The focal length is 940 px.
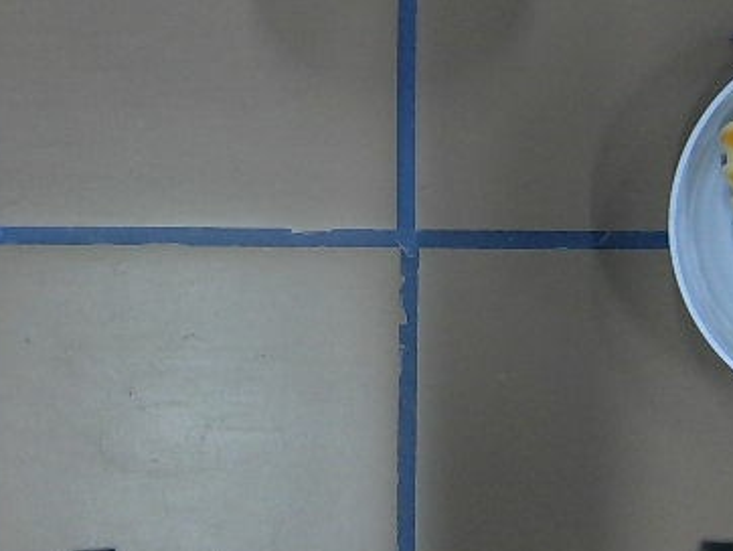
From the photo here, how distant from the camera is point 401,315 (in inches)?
20.06

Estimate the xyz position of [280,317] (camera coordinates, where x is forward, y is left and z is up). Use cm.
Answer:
(51.0, 4.7, -2.2)

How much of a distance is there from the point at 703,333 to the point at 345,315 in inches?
7.19

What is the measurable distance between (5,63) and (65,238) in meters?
0.101

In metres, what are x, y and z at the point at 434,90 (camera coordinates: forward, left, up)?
(0.500, -0.036, 0.099)

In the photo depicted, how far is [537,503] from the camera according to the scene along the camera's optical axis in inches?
20.32

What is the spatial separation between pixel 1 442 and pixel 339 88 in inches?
10.62

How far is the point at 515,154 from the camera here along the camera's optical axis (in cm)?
50.3

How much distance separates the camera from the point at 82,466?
51.8 centimetres

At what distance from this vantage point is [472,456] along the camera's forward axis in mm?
515

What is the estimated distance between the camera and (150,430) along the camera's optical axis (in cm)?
51.6

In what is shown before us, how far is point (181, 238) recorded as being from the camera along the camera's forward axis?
0.508 meters

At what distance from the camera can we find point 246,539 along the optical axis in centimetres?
52.0

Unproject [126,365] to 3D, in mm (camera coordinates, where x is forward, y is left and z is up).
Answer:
(513, 132, -49)

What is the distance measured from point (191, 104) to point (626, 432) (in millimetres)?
293

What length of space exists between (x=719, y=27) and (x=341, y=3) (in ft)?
0.658

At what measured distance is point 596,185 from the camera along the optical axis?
1.656 feet

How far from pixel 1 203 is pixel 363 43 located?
21.7 centimetres
